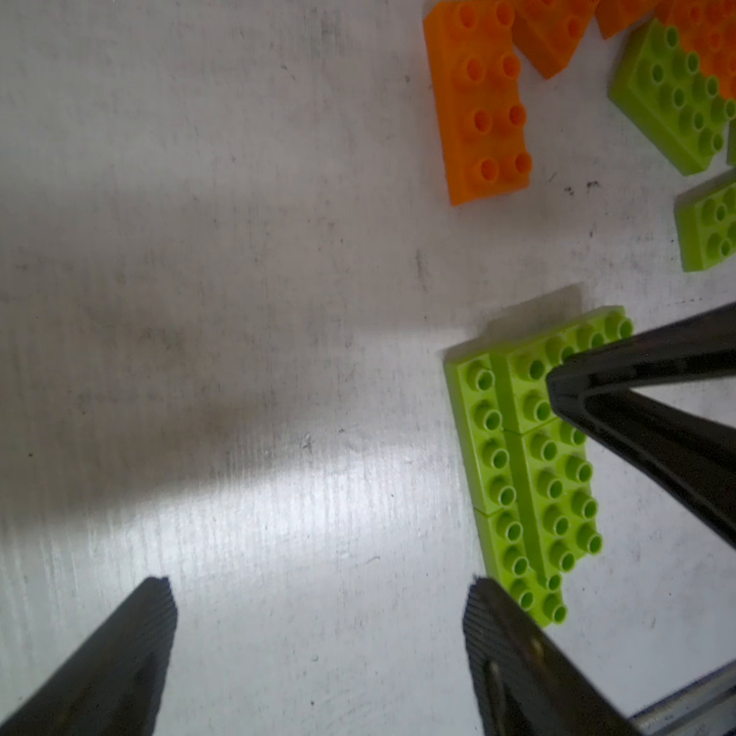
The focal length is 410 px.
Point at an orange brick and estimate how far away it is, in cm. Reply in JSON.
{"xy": [467, 29], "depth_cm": 14.2}
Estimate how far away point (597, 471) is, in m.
0.203
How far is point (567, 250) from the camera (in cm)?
18.3
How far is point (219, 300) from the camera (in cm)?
13.8
